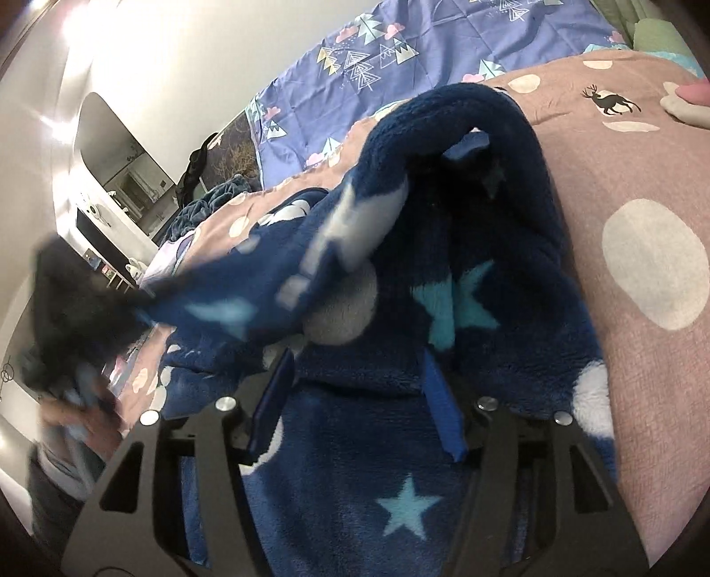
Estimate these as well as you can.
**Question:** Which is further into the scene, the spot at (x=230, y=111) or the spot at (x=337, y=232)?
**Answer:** The spot at (x=230, y=111)

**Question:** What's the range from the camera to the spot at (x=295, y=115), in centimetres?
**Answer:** 91.3 cm

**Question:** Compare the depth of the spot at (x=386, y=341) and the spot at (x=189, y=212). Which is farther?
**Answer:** The spot at (x=189, y=212)

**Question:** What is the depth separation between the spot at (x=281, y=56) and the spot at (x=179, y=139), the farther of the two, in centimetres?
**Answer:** 45.9 cm

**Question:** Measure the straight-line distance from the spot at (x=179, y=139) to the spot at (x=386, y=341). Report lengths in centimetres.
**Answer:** 191.0 cm

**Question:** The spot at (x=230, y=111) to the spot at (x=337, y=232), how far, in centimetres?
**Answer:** 146.9 cm

